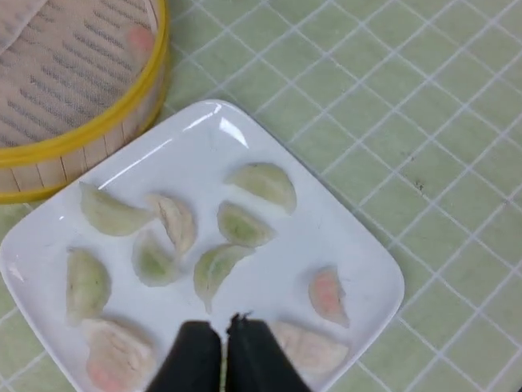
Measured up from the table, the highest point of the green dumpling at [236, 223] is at 18 millimeters.
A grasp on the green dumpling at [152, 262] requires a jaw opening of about 28 millimeters.
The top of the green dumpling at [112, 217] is 33 millimeters above the table.
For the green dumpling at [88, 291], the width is 32 millimeters.
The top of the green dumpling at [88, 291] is 30 millimeters above the table.
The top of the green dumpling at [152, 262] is 22 millimeters above the table.
